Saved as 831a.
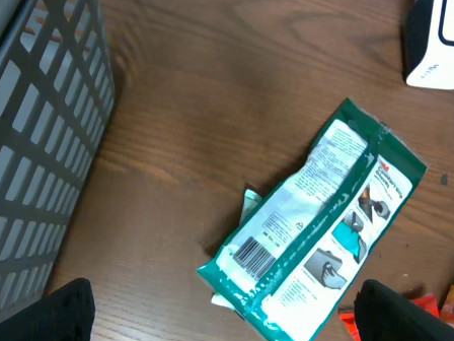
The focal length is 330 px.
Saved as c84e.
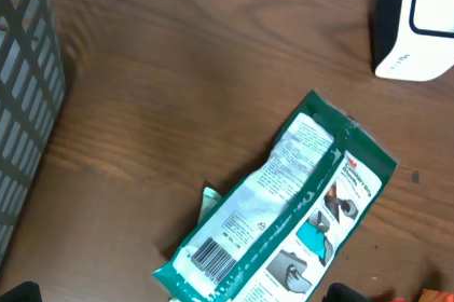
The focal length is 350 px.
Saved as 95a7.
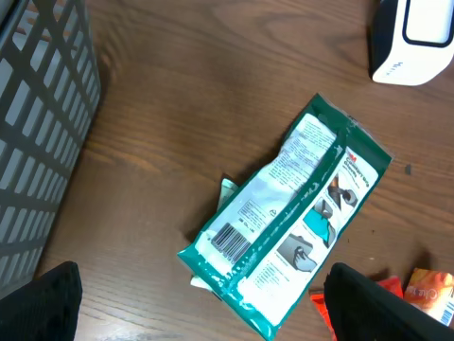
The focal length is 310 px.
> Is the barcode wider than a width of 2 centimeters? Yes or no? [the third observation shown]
Yes
